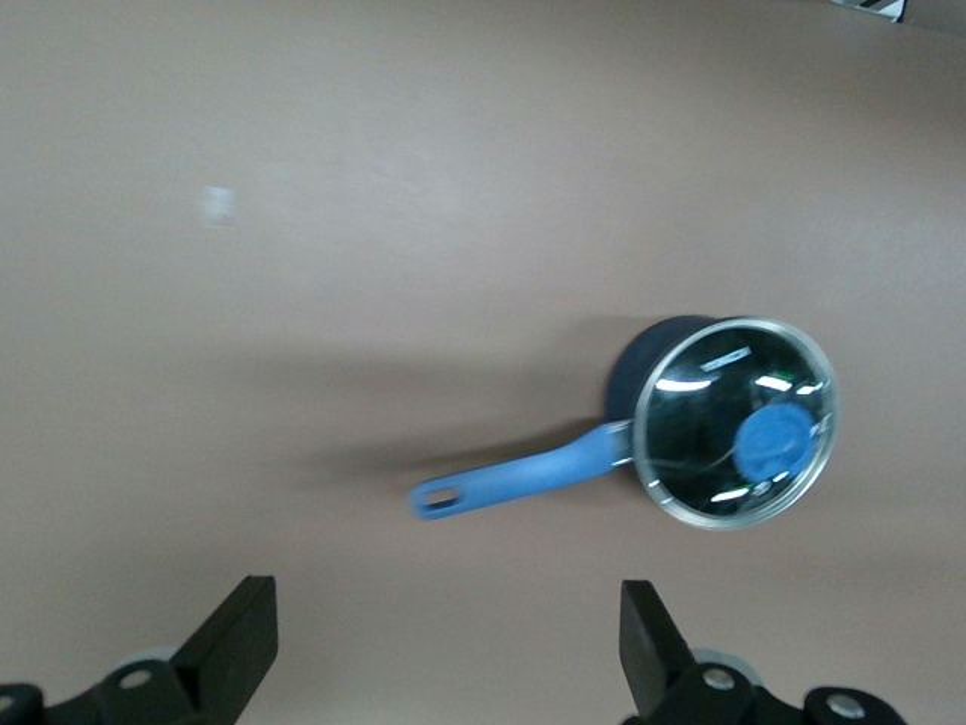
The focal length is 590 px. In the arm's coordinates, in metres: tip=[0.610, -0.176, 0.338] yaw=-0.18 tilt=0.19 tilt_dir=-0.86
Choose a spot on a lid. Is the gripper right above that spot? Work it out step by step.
Lid: at (735, 408)
Going straight down, the gripper lands at: (415, 360)
Error right in the image ≈ 0.241 m
Error up in the image ≈ -0.031 m
Image right, in the arm's axes = (cos(yaw), sin(yaw)) = (cos(-0.18), sin(-0.18)) = (0.984, -0.179)
Image up, in the arm's axes = (-sin(yaw), cos(yaw)) = (0.179, 0.984)
Move = error right × image right + error up × image up = 0.241 × (0.984, -0.179) + (-0.031) × (0.179, 0.984) = (0.232, -0.074) m
New position = tip + move = (0.610, -0.176) + (0.232, -0.074) = (0.842, -0.250) m
Distance to move = √(0.232² + (-0.074)²) = 0.244 m
Lined up (within 0.02 m)? 0.244 ≥ 0.02, so no
